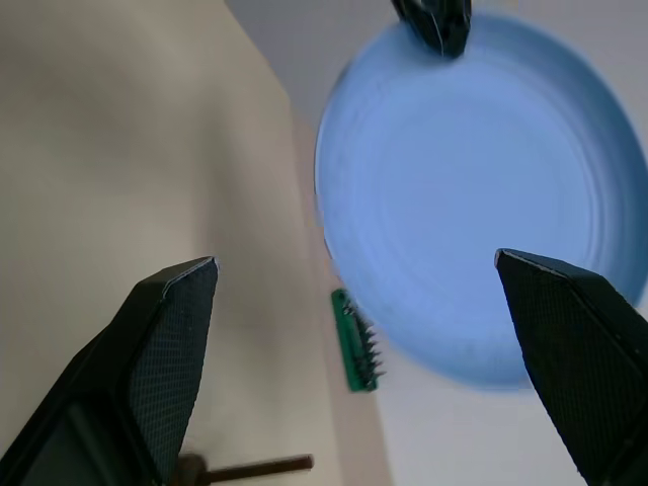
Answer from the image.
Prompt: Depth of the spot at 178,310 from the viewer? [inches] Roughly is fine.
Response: 3 in

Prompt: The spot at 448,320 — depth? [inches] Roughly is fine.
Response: 8 in

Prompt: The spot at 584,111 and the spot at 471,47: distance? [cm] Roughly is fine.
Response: 8 cm

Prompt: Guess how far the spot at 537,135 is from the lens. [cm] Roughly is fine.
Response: 23 cm

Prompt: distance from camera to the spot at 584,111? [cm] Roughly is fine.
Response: 23 cm

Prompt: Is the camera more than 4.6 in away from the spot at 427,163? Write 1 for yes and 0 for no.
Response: 1

